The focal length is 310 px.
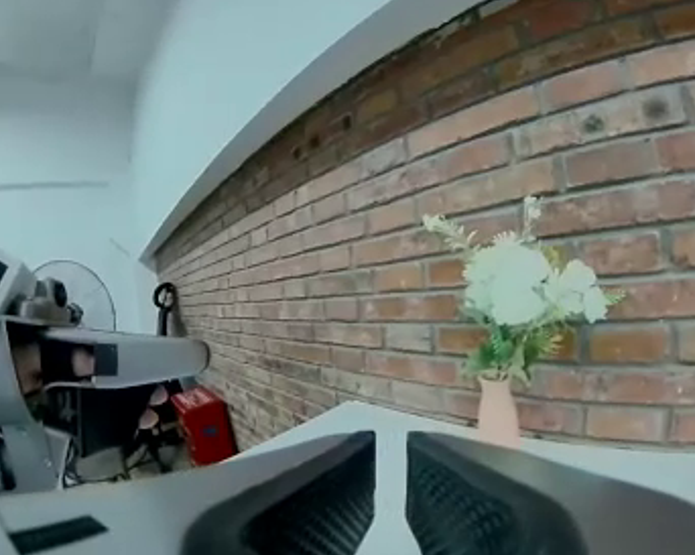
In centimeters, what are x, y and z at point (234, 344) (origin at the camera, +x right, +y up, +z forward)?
(-45.3, -26.7, 120.4)

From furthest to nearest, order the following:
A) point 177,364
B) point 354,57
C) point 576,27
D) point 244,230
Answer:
point 244,230 > point 354,57 > point 576,27 > point 177,364

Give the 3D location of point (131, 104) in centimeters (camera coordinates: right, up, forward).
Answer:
(-195.0, 149.2, 226.4)

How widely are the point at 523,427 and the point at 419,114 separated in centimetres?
54.8

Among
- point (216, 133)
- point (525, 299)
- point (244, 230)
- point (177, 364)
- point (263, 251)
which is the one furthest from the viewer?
point (244, 230)

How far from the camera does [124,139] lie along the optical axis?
227.9cm

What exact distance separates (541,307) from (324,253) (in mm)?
545

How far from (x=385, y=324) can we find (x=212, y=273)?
38.18 inches

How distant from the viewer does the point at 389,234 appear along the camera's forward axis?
56.7cm

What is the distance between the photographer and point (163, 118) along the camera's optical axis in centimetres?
128.7

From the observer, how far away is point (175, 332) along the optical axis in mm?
2025

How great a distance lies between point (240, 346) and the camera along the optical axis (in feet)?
3.79

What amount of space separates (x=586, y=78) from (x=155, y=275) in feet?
9.13

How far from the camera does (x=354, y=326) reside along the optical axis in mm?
662

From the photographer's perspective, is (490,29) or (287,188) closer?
(490,29)

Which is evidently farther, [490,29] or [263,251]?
[263,251]

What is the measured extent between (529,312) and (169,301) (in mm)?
2100

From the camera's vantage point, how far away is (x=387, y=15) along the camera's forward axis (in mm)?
370

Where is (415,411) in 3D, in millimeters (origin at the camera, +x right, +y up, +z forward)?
(127, -261, 558)

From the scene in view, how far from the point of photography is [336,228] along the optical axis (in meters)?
0.68

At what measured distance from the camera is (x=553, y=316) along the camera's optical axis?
0.764 feet

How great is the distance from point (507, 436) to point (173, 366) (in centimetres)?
39.0
